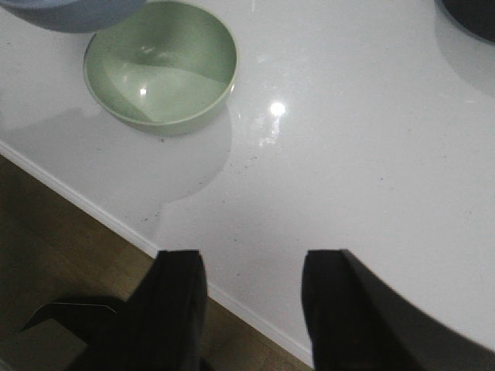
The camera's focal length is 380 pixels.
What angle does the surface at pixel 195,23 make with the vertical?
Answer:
20°
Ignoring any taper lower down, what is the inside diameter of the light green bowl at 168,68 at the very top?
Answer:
12.4 cm
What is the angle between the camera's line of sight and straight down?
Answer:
21°
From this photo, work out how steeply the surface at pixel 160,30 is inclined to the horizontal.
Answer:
59°
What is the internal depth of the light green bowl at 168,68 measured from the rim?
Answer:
4.9 cm
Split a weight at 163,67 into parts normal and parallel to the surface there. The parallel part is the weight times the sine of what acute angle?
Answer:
11°
